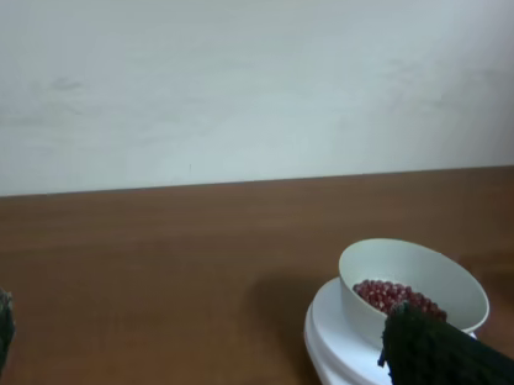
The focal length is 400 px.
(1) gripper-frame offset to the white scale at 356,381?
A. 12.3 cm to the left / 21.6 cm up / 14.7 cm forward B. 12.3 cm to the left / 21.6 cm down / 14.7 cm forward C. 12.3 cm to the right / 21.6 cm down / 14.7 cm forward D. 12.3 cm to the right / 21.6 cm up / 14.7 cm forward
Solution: C. 12.3 cm to the right / 21.6 cm down / 14.7 cm forward
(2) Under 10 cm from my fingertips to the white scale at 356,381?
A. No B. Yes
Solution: A. No
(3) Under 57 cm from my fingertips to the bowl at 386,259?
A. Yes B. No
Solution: A. Yes
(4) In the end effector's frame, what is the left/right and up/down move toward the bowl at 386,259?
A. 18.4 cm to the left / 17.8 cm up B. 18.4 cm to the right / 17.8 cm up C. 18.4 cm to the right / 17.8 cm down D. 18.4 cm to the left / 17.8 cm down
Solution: C. 18.4 cm to the right / 17.8 cm down
